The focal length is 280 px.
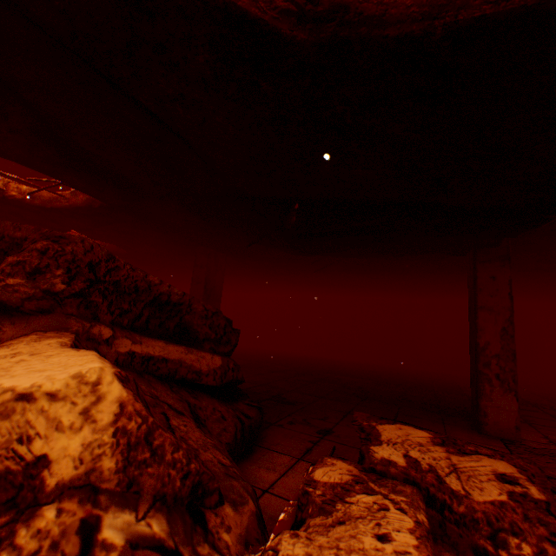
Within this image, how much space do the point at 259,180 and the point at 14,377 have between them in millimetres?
2089

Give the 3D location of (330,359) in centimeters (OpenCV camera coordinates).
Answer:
(207, 320, 1095)

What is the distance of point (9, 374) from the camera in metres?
0.80

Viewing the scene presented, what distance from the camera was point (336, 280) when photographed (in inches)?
342

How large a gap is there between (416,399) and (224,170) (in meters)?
4.97

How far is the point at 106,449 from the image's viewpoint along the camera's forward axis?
29.4 inches

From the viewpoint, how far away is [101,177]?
3.25m

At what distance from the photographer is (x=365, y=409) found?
3.93 m

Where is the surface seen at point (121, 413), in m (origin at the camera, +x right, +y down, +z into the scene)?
(-0.45, 0.39, 0.80)

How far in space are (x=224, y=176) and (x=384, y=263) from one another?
14.4 ft

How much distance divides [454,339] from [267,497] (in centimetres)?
1065

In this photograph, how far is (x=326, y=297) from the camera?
12602mm

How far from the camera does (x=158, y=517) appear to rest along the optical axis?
744mm

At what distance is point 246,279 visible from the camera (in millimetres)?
10156

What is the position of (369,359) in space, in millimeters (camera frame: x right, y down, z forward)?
(3712, 3289, 11258)

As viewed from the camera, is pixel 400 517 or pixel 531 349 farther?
pixel 531 349

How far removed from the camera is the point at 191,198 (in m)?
3.53

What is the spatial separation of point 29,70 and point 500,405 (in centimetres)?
527

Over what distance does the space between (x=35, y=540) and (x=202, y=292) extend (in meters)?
5.29

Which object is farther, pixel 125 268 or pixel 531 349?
pixel 531 349

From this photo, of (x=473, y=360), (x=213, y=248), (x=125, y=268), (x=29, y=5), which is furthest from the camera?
(x=213, y=248)

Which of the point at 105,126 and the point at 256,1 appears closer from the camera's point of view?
the point at 256,1

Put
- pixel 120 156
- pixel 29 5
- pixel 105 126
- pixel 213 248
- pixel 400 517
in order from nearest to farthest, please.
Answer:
pixel 400 517 < pixel 29 5 < pixel 105 126 < pixel 120 156 < pixel 213 248
